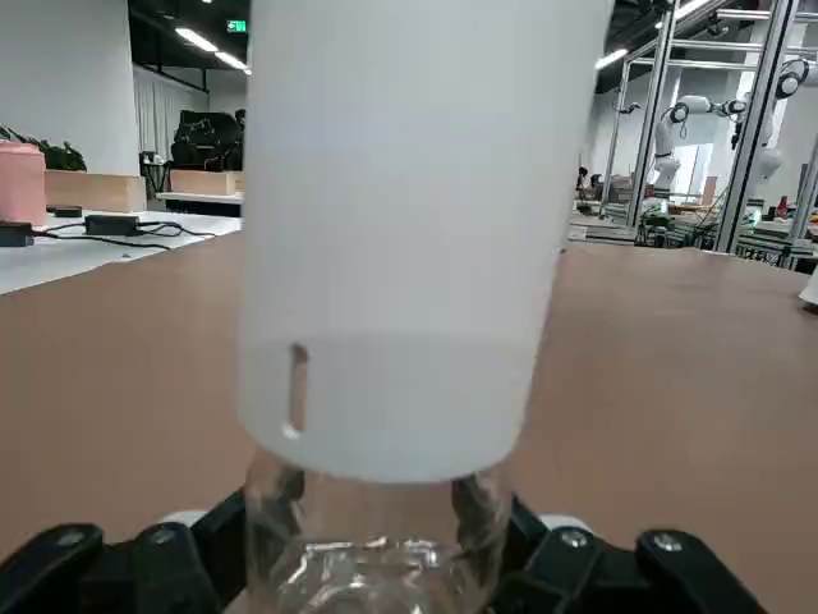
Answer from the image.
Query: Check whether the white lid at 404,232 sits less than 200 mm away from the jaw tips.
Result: Yes.
